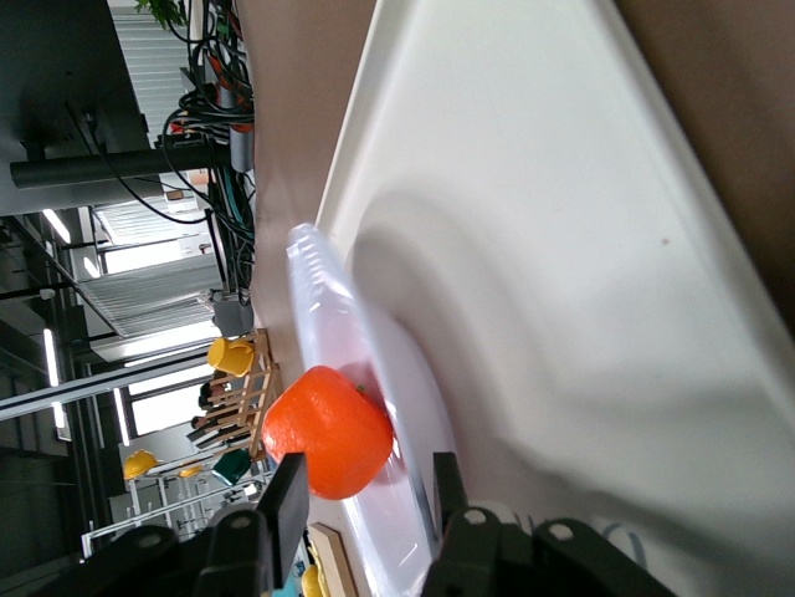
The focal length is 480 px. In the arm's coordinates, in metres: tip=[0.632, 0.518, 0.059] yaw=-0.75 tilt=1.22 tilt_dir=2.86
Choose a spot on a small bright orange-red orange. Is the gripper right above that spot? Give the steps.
Small bright orange-red orange: pixel (324, 419)
Spot straight below the gripper: (494, 430)
Error right in the image ~ -0.040 m
Error up in the image ~ -0.010 m (as if seen from straight overhead; perspective puts the point's pixel above the landing spot)
Image right, in the arm's axes = (cos(yaw), sin(yaw)) = (cos(-0.75), sin(-0.75)) = (0.732, -0.682)
Image up, in the arm's axes = (-sin(yaw), cos(yaw)) = (0.682, 0.732)
Move = error right * image right + error up * image up = -0.040 * (0.732, -0.682) + (-0.010) * (0.682, 0.732) = (-0.036, 0.020) m
New position = tip + move = (0.632, 0.518) + (-0.036, 0.020) = (0.596, 0.538) m
Distance to move = sqrt((-0.036)**2 + 0.020**2) = 0.041 m
Lined up (within 0.02 m)? 0.041 >= 0.02, so no
